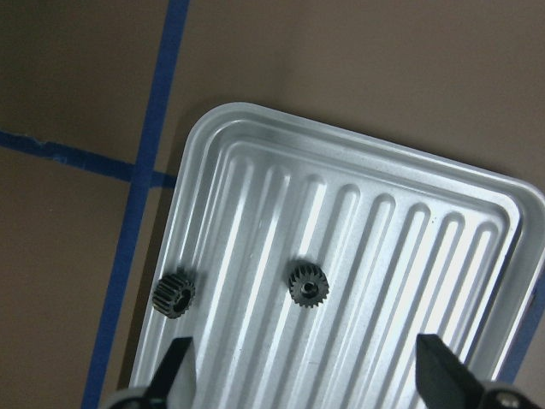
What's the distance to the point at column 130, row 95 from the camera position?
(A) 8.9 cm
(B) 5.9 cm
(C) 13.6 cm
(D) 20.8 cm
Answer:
(D) 20.8 cm
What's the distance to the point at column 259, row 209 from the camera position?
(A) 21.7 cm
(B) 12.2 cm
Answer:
(A) 21.7 cm
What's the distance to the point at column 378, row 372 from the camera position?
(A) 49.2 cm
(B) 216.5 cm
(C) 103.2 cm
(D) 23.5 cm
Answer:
(D) 23.5 cm
